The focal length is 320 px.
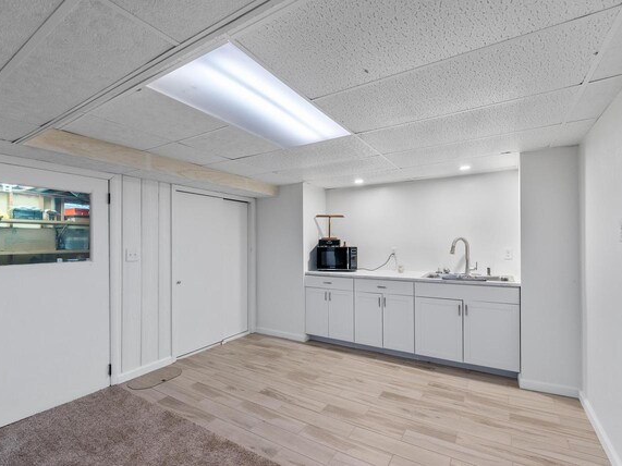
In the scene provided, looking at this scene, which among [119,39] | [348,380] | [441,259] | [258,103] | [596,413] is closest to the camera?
[119,39]

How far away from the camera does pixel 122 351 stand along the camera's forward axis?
3.16 m

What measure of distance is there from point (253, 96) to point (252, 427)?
2.38 meters

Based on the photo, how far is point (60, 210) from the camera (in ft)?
8.94

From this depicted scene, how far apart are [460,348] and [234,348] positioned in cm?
270

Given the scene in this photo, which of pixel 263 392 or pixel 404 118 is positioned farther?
pixel 263 392

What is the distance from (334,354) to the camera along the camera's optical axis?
401cm

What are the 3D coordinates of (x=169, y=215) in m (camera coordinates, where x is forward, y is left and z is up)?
(3.66, 1.66, 0.21)

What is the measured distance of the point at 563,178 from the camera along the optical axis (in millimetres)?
3007

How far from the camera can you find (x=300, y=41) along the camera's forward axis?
134 centimetres

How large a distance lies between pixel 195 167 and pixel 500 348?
366cm

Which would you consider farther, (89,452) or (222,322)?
(222,322)

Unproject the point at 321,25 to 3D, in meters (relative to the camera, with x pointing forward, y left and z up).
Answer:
(1.24, -0.04, 0.80)

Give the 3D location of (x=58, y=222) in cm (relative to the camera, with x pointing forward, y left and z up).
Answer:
(270, 221, 9)

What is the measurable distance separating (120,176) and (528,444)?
13.3 ft

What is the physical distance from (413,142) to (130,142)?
2.33 meters

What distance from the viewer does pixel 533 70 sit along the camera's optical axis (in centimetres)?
160

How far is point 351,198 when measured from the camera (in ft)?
16.2

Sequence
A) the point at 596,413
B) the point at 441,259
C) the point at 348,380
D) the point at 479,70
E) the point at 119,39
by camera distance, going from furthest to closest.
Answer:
the point at 441,259 → the point at 348,380 → the point at 596,413 → the point at 479,70 → the point at 119,39

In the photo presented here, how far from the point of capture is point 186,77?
1.66 metres

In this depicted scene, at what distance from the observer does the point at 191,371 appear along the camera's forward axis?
11.2ft

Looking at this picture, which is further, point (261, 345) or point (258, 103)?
point (261, 345)

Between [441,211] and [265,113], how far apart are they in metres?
2.94
